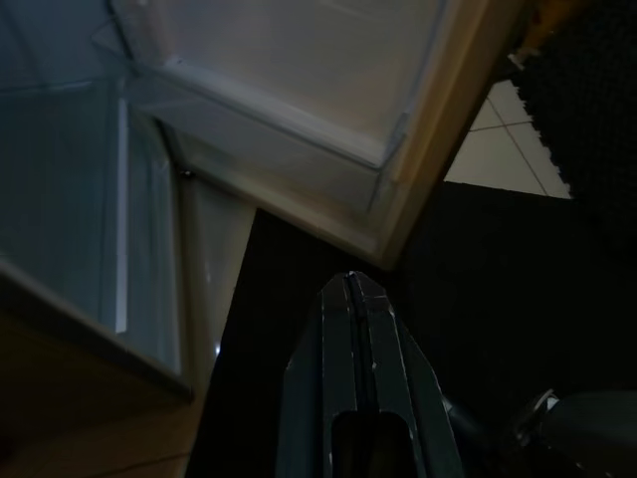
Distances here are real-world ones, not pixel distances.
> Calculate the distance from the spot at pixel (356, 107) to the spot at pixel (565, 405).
41cm.
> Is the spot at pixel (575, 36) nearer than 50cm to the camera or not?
No.
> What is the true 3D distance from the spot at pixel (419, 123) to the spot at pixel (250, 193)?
45cm.
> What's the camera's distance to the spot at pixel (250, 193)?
84cm.
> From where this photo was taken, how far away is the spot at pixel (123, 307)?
47cm.
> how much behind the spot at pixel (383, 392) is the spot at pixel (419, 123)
41cm.
